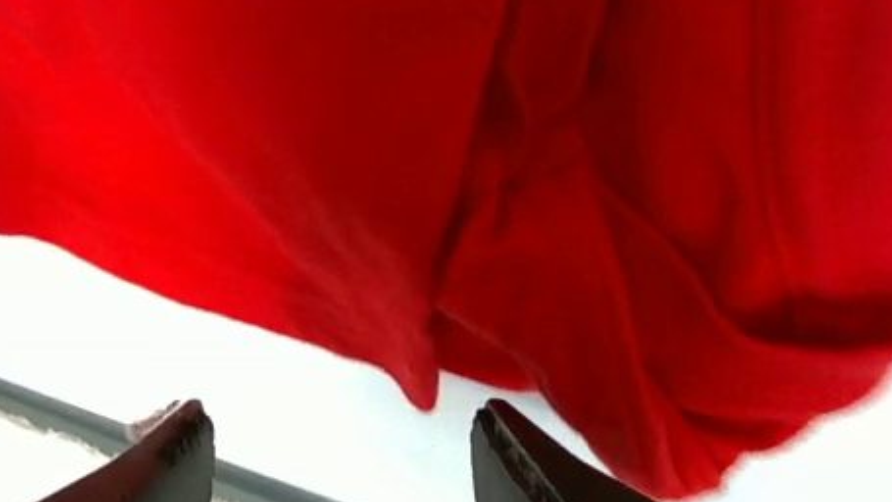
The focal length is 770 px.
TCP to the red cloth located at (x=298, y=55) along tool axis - 1.4 inches.
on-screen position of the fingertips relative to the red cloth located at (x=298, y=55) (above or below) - Below.
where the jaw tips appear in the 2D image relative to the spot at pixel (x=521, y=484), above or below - Above.
